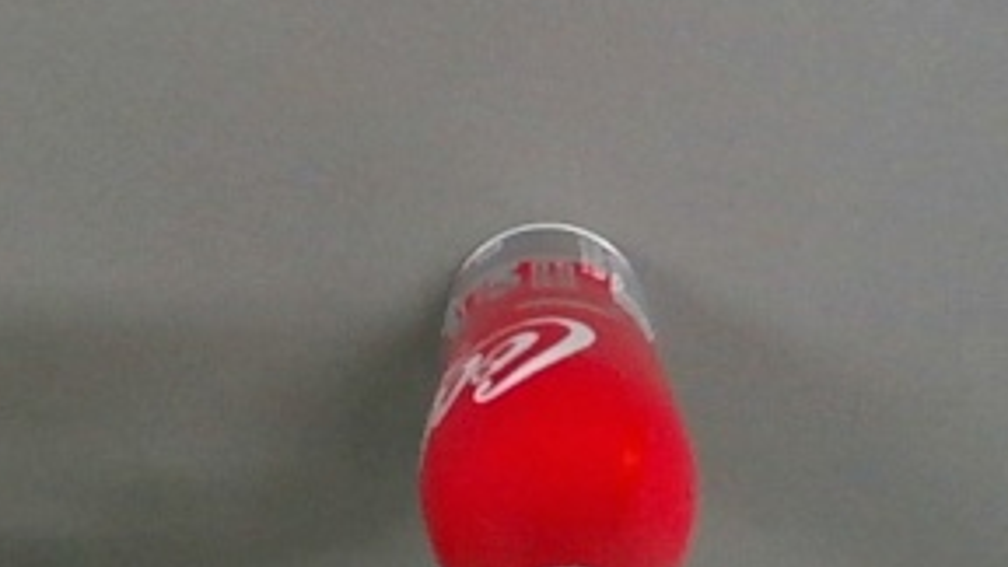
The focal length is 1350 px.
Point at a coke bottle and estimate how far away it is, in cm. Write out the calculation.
Position in the image: (544, 470)
Edges: (425, 521), (694, 521)
Apparent span = 694 - 425 = 269 px
True span ≈ 4.5 cm
Distance = focal length * true span / apparent span = 1350 * 4.5 / 269 = 22.6 cm
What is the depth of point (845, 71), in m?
0.34
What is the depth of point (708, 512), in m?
0.37
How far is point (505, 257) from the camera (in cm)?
33.9
